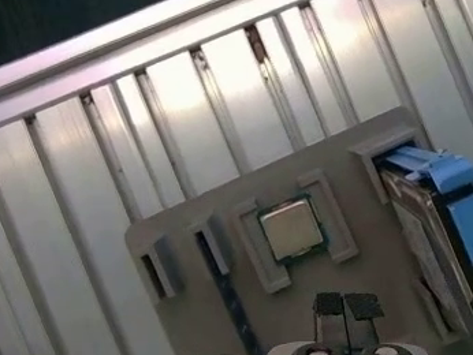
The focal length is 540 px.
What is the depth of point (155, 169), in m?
0.364
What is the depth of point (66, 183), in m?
0.362
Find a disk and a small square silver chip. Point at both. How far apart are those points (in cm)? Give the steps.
Disk: pixel (461, 215), depth ~ 20.9 cm
Small square silver chip: pixel (291, 230), depth ~ 34.5 cm
Difference across the image ~ 7.8 cm
Depth difference = 34.5 - 20.9 = 13.6 cm
Distance = sqrt(difference across the image**2 + depth difference**2) = sqrt(7.8**2 + 13.6**2) = 15.7 cm
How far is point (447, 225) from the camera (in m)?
0.212
